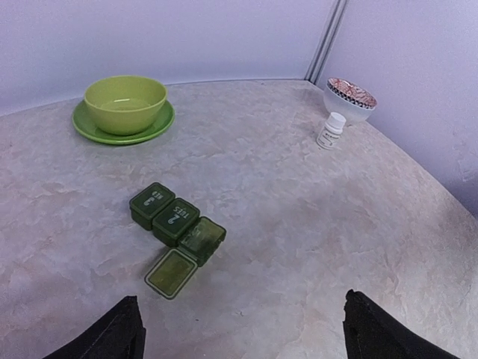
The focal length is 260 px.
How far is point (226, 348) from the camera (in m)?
0.175
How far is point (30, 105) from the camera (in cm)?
34.8
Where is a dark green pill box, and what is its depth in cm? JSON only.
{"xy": [151, 200], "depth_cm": 23.4}
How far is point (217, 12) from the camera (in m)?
0.459
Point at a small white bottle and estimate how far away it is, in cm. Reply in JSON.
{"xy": [332, 130], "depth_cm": 41.1}
